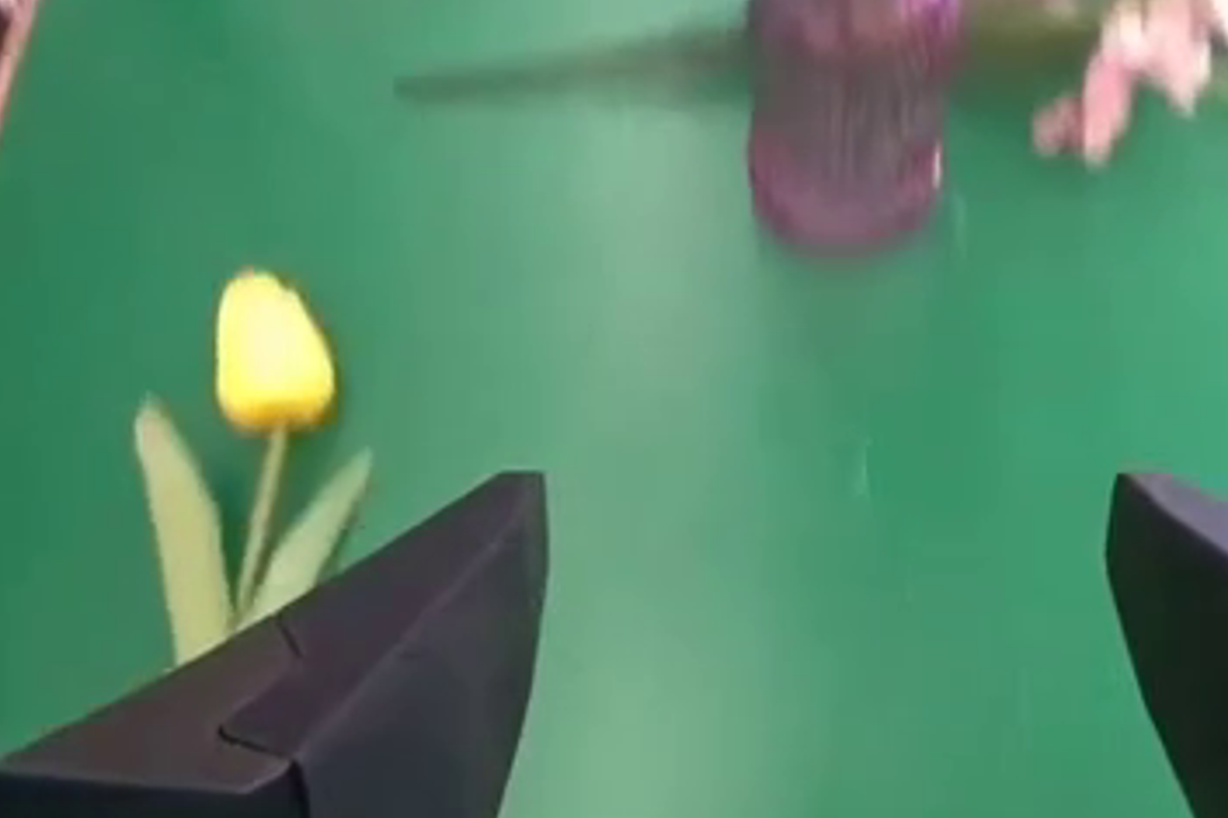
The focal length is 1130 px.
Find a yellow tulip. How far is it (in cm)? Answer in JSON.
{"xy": [273, 367], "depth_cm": 32.7}
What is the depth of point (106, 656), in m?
0.32
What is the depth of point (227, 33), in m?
0.43
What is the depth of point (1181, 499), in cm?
9.6
